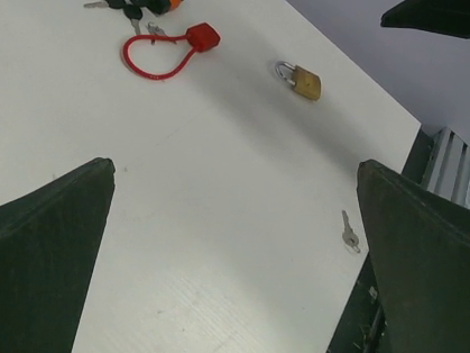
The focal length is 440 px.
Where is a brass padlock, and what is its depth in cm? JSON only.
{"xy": [304, 83], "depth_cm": 60.1}
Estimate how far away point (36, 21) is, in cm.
44.5
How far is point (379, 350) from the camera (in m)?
0.406
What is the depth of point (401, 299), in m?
0.110
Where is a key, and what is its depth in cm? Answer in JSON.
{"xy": [351, 241], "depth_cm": 47.9}
